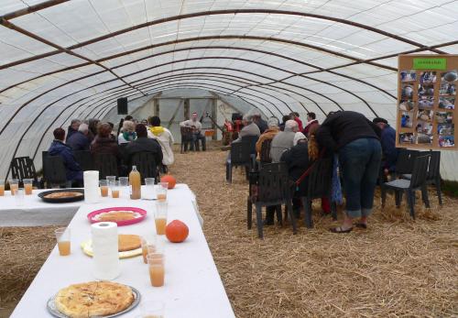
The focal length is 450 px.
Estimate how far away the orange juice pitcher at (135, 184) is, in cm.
339.6
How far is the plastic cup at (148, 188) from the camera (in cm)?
363.3
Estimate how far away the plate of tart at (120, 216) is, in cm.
280.5
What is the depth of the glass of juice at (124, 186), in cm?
388.5
